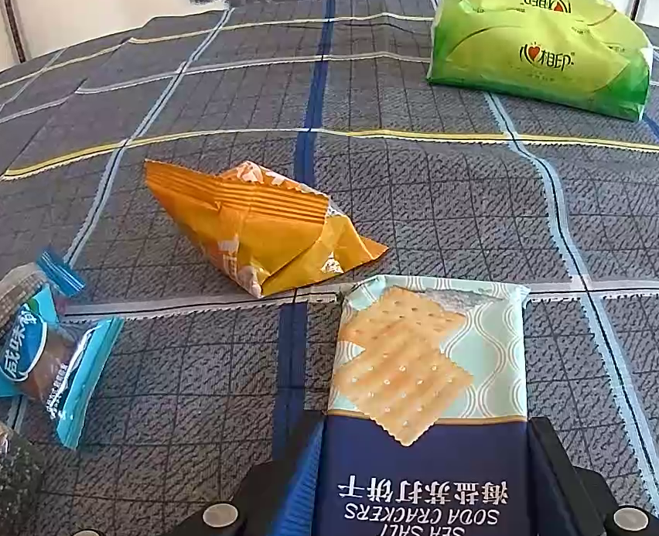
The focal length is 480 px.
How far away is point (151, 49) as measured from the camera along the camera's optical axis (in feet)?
1.238

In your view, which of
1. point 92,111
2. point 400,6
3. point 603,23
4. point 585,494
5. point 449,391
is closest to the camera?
point 585,494

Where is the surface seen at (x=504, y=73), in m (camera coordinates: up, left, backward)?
(0.115, -0.096, -0.245)

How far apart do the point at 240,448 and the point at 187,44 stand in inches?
14.24

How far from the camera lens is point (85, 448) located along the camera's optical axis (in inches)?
5.06

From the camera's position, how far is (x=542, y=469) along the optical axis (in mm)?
85

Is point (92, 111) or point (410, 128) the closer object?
point (410, 128)

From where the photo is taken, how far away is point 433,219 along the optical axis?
18.4 centimetres

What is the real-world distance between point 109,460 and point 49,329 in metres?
0.043

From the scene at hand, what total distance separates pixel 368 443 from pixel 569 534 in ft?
0.174

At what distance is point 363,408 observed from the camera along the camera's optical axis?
11.4 cm

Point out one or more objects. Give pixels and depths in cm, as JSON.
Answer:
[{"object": "green soft pack", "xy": [537, 50], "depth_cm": 23.0}, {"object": "blue-wrapped round biscuit", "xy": [34, 360], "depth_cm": 12.4}, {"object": "orange crumpled foil bag", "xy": [266, 236], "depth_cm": 14.8}]

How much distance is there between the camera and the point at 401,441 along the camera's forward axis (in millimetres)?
107

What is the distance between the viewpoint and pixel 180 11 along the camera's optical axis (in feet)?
1.888

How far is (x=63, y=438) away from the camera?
0.392 ft

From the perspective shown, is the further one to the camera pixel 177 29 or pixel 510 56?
pixel 177 29

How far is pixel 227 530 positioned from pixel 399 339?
7.1 cm

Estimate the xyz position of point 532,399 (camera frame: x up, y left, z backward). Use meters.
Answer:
(-0.039, -0.059, -0.127)
